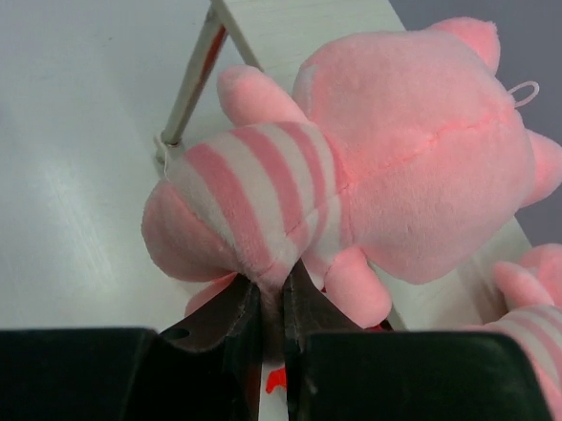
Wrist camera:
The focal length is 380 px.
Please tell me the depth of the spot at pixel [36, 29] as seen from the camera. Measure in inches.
22.7 inches
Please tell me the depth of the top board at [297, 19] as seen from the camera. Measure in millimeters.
327 millimeters
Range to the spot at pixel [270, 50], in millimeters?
303 millimeters
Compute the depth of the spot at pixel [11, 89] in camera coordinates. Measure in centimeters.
53.5 centimeters
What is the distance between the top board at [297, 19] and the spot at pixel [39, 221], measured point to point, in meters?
0.417 meters
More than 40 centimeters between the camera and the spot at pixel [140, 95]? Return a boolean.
true
